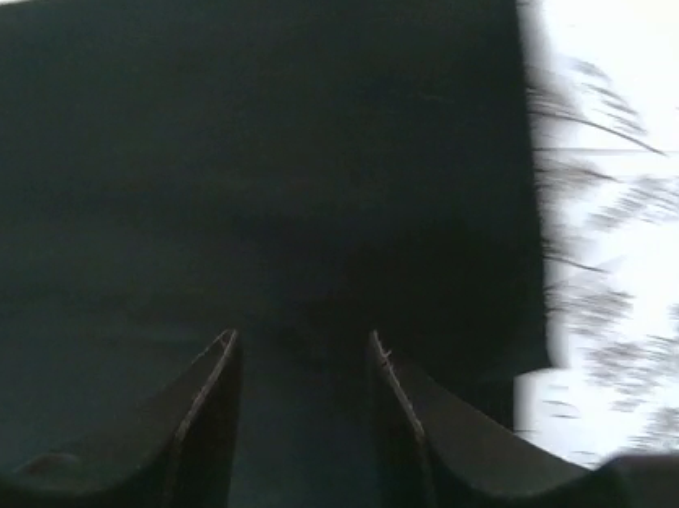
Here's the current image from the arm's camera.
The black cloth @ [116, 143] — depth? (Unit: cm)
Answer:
approx. 18.1 centimeters
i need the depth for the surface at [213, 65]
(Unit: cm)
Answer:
approx. 16.8 centimeters
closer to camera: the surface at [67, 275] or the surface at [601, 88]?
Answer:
the surface at [601, 88]
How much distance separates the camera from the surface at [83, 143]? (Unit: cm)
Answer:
approx. 18.4 centimeters
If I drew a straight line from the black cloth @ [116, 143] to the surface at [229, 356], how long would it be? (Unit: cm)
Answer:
approx. 8.6 centimeters
